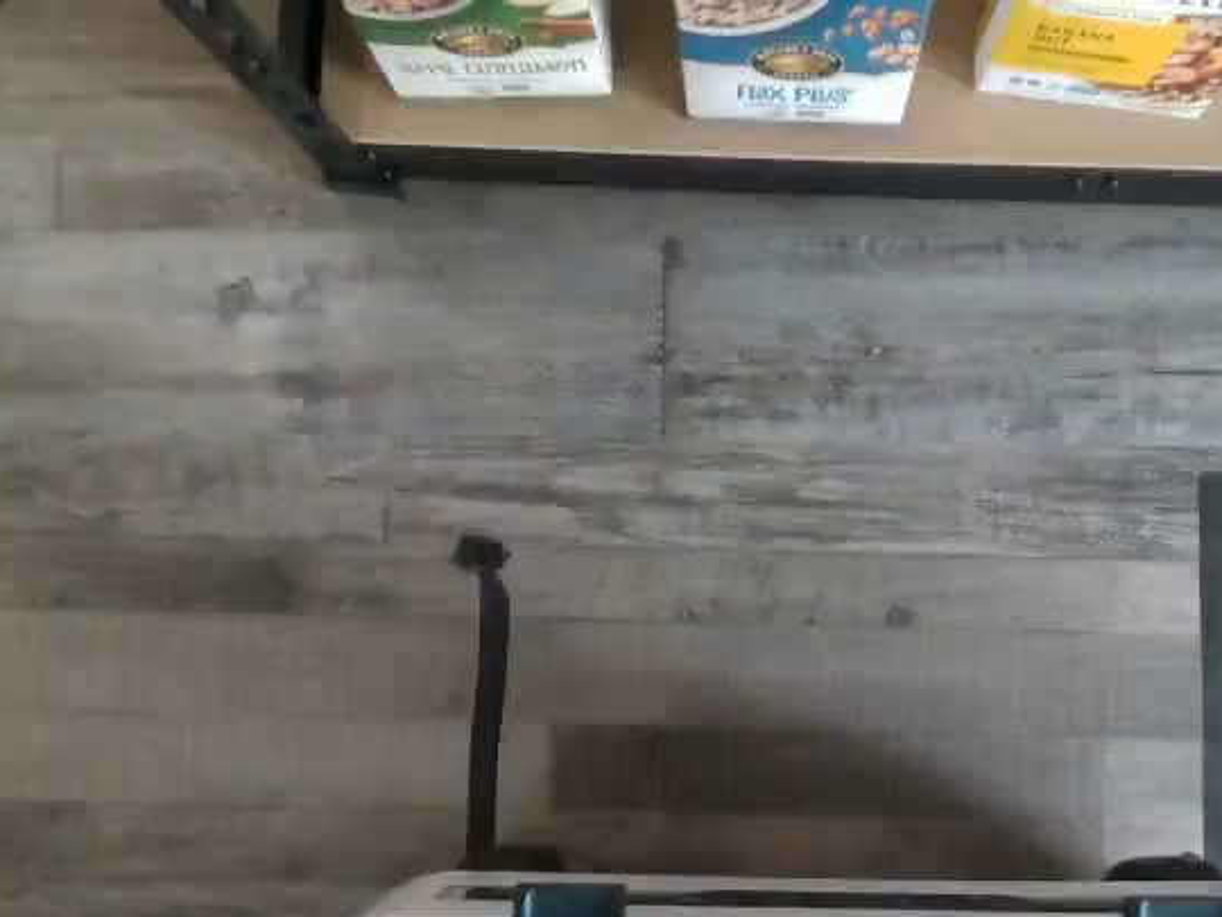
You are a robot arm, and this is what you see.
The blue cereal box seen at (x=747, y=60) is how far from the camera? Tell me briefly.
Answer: Around 0.722 m.
